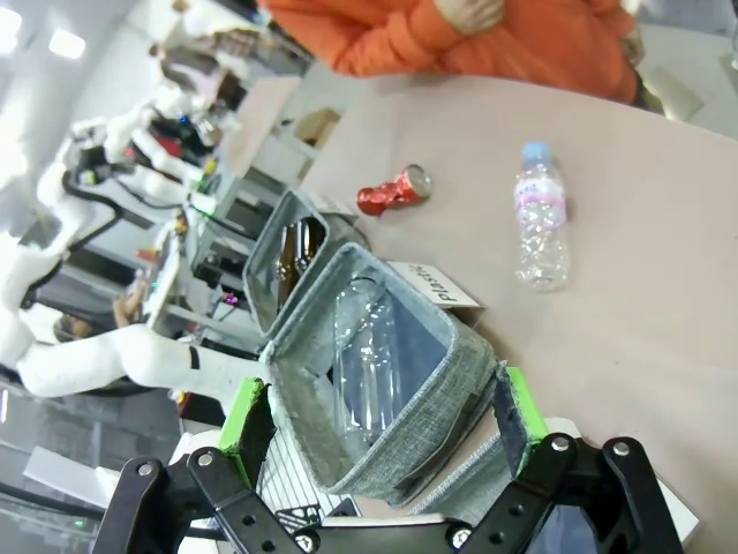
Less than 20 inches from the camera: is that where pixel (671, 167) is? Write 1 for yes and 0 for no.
1

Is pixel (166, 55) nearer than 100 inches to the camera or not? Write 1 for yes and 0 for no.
0

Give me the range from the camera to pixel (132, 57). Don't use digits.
one hundred forty-six inches

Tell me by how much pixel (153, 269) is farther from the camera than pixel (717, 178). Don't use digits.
eighty-six inches

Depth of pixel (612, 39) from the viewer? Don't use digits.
twenty-two inches

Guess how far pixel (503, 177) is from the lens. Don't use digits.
twenty inches

